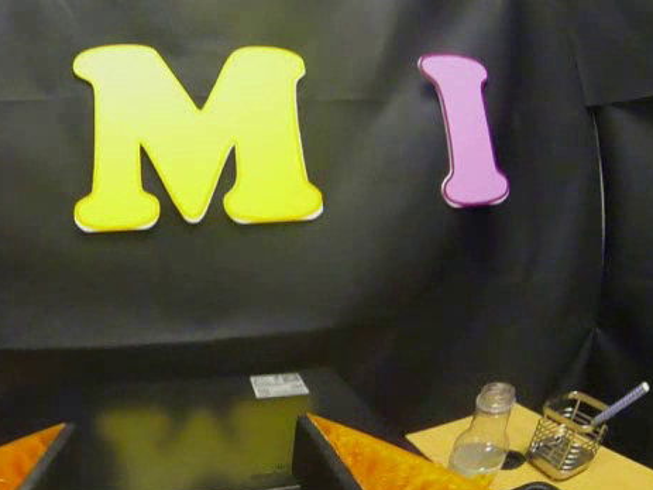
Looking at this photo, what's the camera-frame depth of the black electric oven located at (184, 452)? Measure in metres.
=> 0.268 m
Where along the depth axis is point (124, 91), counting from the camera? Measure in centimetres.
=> 54.9 cm
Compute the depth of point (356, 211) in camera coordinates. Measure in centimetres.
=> 68.3 cm
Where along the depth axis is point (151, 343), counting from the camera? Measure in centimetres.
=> 54.9 cm
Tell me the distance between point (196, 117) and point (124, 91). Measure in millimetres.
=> 113 mm
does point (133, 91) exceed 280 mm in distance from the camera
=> yes
